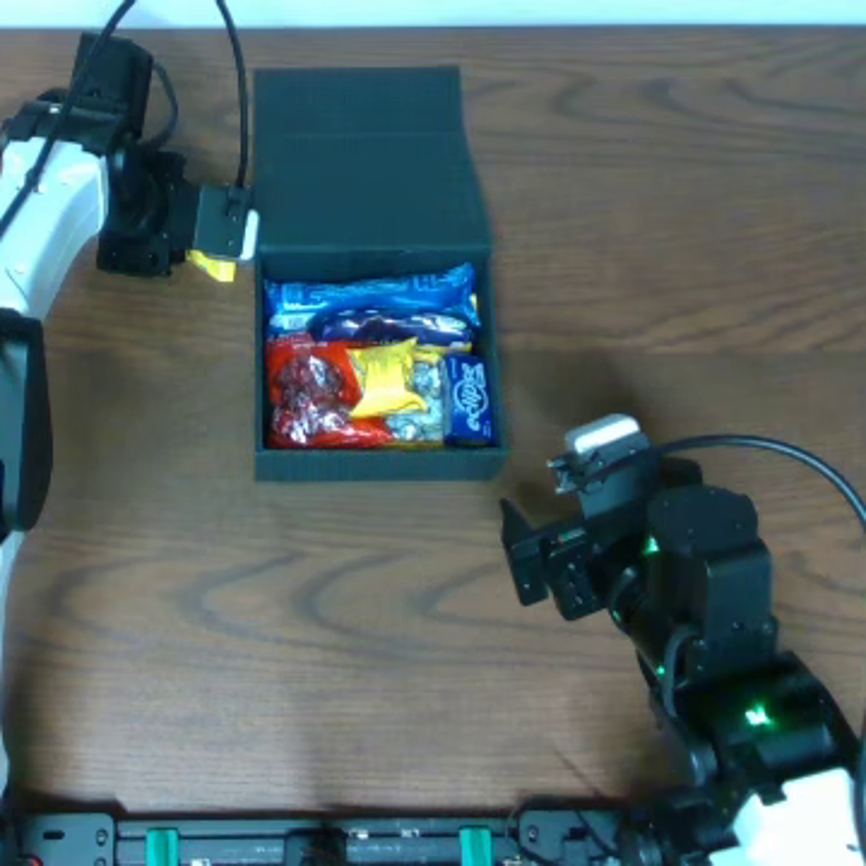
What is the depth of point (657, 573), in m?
0.616
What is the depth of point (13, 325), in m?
0.575
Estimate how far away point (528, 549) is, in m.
0.730
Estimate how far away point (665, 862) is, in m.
0.694
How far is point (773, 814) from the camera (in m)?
0.543
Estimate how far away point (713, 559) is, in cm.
57.5
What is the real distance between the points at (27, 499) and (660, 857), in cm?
45.3
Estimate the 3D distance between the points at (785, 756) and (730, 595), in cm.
8.4
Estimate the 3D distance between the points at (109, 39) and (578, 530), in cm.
47.3
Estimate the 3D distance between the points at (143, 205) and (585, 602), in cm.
44.1
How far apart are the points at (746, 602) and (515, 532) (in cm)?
17.4
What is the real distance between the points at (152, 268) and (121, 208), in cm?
8.3
